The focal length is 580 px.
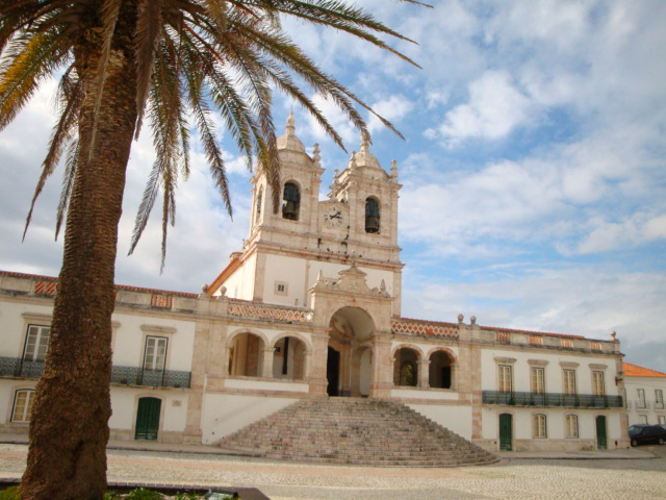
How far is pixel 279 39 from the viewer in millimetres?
9070

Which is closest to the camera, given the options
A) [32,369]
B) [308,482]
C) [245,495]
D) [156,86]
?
[245,495]

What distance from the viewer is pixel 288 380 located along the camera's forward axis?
75.0 ft

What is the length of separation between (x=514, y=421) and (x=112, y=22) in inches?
973

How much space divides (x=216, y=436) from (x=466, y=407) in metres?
11.1

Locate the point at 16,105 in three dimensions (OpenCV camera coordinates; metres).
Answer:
(-5.32, -2.42, 9.67)

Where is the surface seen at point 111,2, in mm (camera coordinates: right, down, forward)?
(-2571, -2874, 6703)

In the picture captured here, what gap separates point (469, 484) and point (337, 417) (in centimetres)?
744

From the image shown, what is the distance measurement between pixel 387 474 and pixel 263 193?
1643 centimetres

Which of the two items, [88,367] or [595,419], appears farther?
[595,419]

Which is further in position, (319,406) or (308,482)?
(319,406)

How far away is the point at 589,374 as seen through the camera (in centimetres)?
2880

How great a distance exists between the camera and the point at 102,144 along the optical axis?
7559 millimetres

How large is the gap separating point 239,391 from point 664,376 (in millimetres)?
33504

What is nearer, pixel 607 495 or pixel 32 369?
pixel 607 495

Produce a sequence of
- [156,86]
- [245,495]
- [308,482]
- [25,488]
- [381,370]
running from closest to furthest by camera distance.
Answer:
[25,488] < [245,495] < [156,86] < [308,482] < [381,370]

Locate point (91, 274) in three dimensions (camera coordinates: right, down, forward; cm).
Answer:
(-299, 30, 713)

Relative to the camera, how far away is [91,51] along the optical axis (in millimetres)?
7809

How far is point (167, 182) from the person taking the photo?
36.6ft

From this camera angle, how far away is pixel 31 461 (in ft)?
21.5

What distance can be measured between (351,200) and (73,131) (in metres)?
19.8

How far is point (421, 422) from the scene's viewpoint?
22625 mm

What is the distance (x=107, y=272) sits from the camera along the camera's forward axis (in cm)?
734
